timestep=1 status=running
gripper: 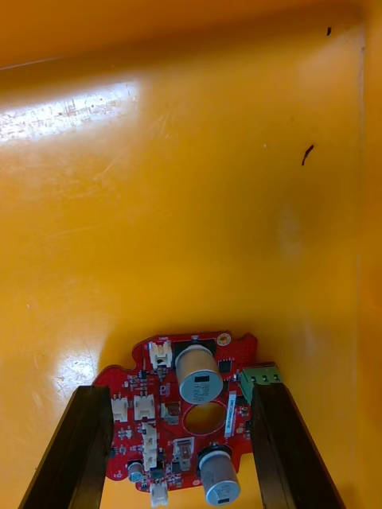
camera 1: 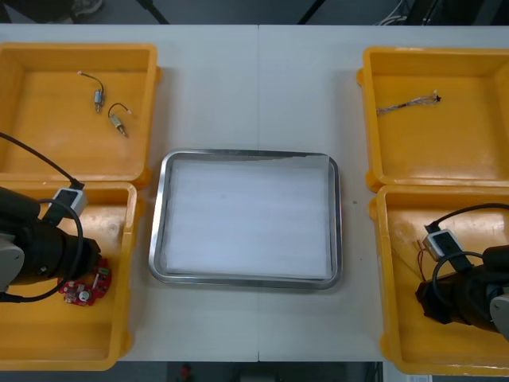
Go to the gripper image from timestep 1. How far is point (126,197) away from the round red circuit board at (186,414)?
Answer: ~0.096m
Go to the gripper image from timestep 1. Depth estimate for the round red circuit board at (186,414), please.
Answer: ~0.135m
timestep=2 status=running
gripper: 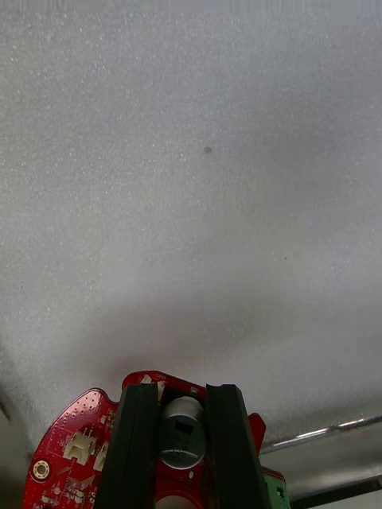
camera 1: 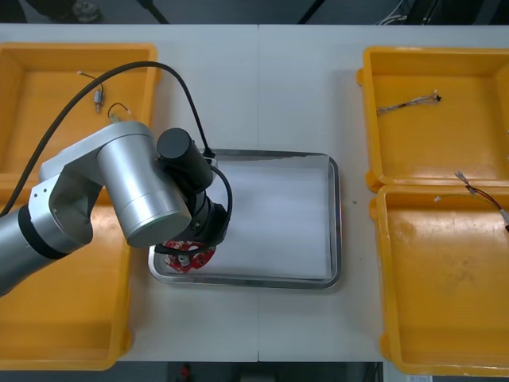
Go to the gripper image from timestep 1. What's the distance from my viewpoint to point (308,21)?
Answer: ~0.097m
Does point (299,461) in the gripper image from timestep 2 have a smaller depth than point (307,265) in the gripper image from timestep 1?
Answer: No
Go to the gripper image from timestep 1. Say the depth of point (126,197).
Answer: ~0.115m
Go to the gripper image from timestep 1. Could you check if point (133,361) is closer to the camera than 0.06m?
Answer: No
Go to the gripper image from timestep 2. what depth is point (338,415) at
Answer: ~0.166m
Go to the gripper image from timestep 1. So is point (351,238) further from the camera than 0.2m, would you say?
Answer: No
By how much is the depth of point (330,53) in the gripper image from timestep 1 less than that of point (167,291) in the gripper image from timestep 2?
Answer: 0.026m
